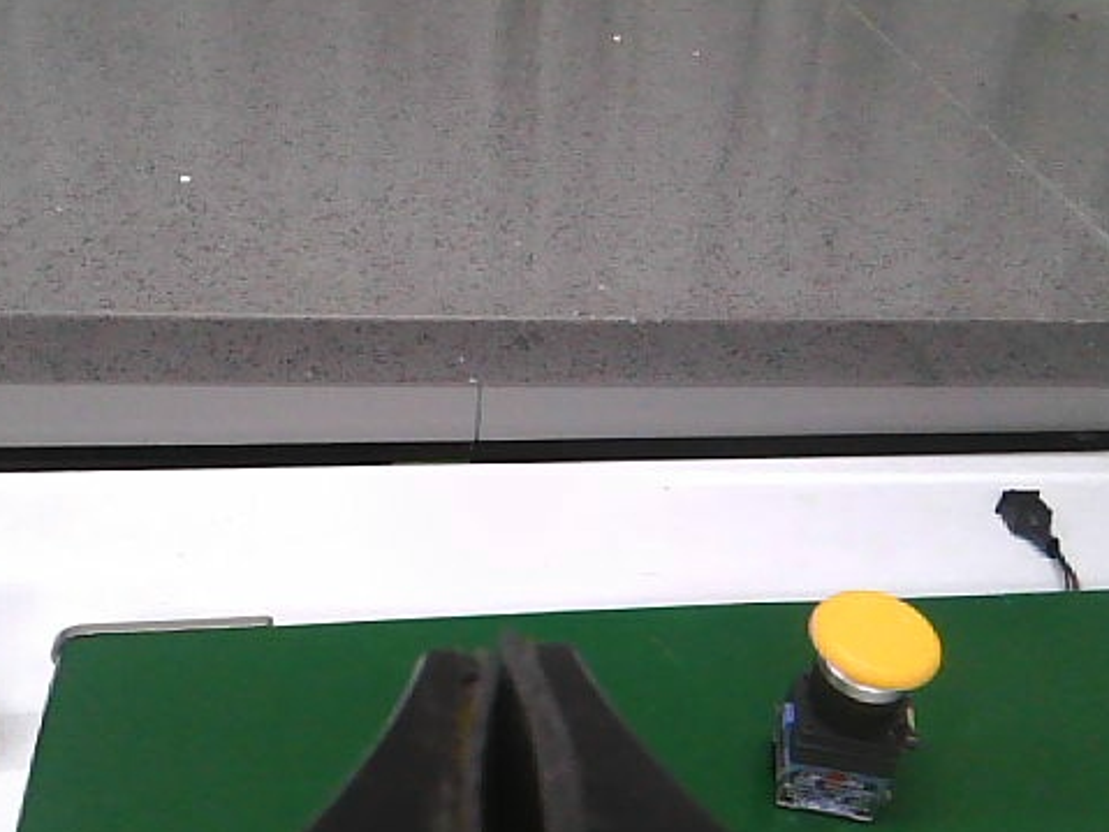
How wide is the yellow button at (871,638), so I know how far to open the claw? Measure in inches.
1.5 inches
